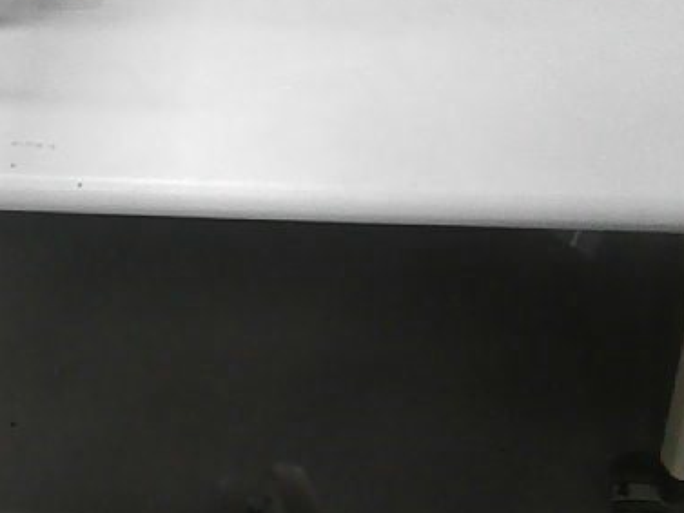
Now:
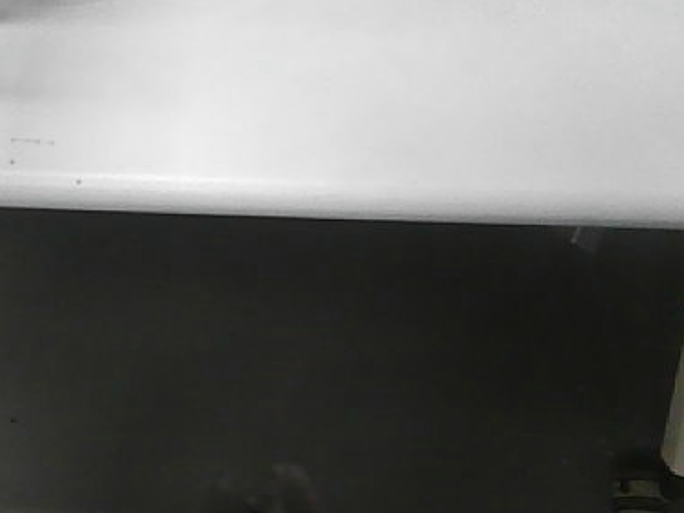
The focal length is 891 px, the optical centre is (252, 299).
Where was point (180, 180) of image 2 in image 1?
[181, 183]
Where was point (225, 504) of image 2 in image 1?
on the gripper
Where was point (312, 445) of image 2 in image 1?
[312, 448]
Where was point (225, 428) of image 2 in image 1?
[225, 431]
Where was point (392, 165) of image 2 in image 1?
[392, 169]
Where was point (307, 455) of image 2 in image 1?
[307, 459]
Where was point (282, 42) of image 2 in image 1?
[282, 46]
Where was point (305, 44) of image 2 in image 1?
[306, 48]
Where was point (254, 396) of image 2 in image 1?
[254, 399]
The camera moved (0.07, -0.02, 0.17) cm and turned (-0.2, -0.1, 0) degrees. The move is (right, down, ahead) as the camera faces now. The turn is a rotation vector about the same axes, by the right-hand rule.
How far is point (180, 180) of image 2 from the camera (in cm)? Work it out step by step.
Same point in image 1: (181, 183)
Lens distortion: small
Without the rotation = (181, 183) rotated by (0.2, 0.1, 0) degrees = (183, 180)
Disparity in x = 183 − 180 = 3 px, too small to triangulate
Estimated depth ≈ 39.6 cm
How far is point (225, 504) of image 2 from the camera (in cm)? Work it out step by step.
Same point in image 1: it moves with the camera, so can't triangulate
Estimated depth ≈ 10.3 cm
